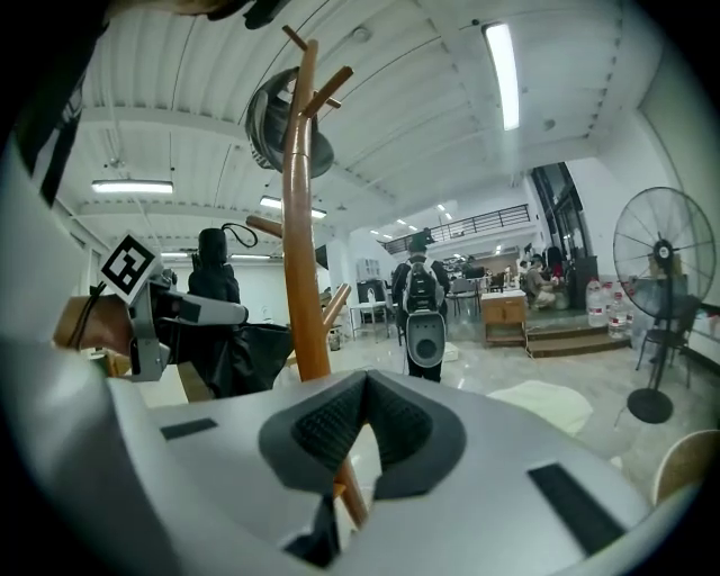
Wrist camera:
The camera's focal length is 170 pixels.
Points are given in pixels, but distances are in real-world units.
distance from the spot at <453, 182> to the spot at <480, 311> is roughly 2.59 metres
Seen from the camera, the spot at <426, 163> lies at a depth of 2.24 metres.
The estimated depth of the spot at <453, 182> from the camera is 2.76 metres.
